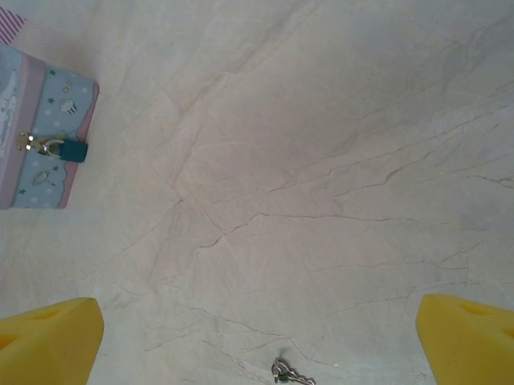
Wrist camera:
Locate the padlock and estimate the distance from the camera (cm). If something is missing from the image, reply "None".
(71,149), 37 centimeters
